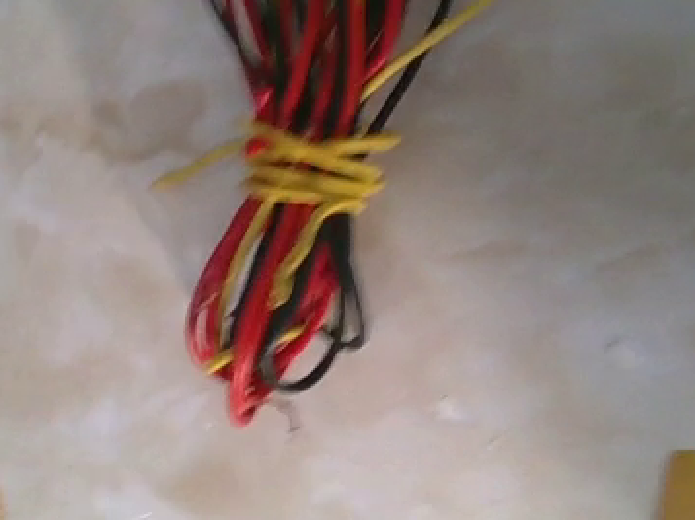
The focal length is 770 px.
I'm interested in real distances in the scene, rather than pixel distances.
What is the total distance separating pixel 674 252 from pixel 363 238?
87mm

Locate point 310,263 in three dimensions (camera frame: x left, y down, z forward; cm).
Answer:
(0.9, 0.1, 19.4)

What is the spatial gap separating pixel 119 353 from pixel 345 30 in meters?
0.126

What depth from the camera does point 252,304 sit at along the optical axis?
0.185 m

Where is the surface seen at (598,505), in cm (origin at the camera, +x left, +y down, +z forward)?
(-6.9, 6.7, 21.7)

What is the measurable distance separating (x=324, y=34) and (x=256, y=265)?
6.1 centimetres

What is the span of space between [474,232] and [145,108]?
0.112m

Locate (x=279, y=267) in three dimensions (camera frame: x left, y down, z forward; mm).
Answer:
(17, 2, 189)

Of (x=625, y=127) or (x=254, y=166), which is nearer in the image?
(x=254, y=166)

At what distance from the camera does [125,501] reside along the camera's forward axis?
0.242 meters

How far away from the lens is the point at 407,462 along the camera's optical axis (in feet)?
0.744

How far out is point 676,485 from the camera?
94 mm

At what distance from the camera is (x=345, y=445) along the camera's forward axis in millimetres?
230

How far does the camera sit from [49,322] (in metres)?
0.248

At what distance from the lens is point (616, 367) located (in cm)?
21.7

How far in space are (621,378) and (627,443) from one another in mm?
17

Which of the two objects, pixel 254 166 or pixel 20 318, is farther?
pixel 20 318

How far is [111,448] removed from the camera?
24.3 centimetres

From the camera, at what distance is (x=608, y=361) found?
21.7 centimetres

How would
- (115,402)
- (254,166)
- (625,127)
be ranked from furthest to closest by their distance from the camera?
(115,402), (625,127), (254,166)

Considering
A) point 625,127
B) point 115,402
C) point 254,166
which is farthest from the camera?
point 115,402

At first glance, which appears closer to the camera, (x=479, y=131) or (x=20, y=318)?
(x=479, y=131)

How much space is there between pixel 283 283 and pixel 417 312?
53mm
